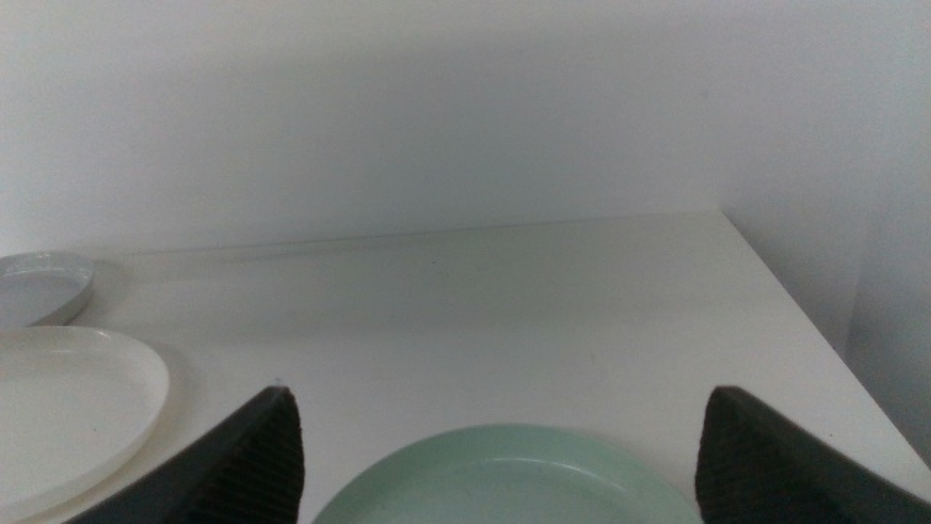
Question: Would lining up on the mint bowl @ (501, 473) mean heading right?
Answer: Yes.

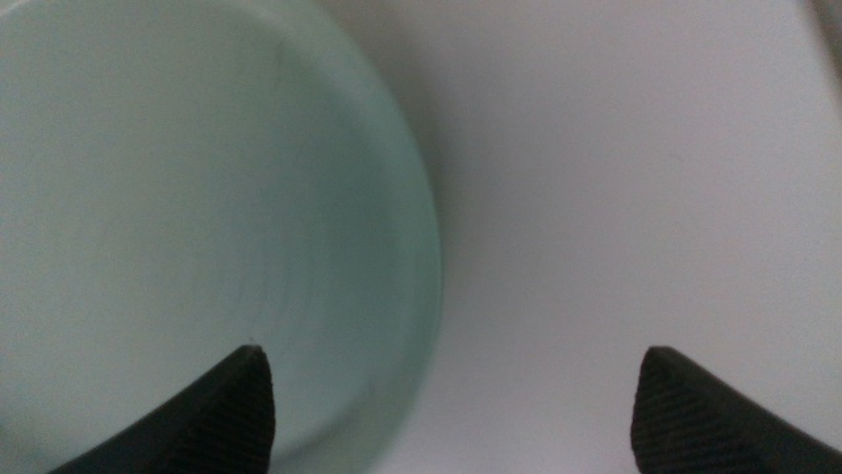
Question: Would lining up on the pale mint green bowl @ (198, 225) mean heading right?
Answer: No.

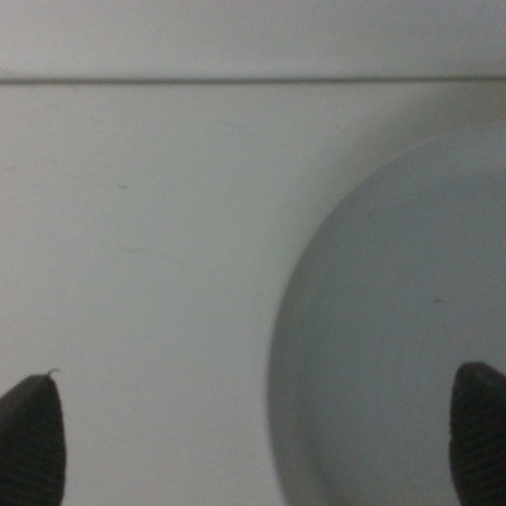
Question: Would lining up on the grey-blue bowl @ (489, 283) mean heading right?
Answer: Yes.

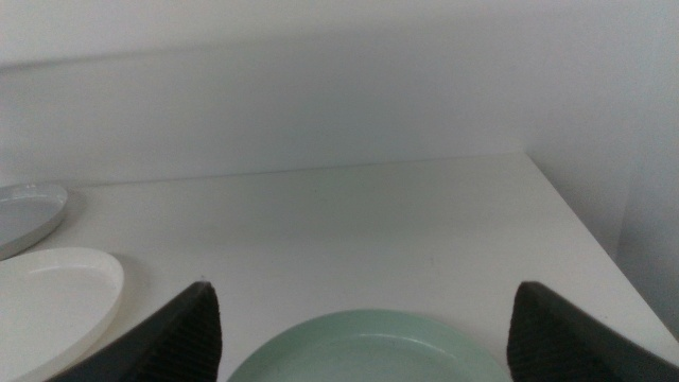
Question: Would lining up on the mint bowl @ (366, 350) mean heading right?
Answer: Yes.

